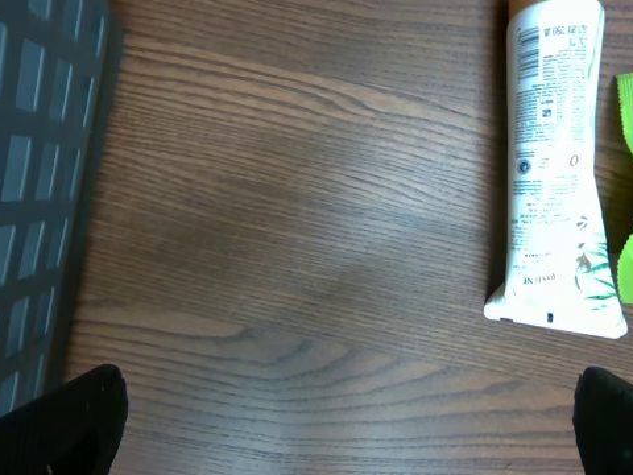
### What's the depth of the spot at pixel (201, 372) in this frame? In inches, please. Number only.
11.2

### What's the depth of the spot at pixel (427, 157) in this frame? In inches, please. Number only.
10.5

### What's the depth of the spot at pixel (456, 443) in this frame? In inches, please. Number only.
11.0

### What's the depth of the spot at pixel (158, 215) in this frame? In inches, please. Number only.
10.9

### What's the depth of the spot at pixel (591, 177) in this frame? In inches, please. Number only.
9.0

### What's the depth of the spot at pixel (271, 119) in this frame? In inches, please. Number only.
10.6

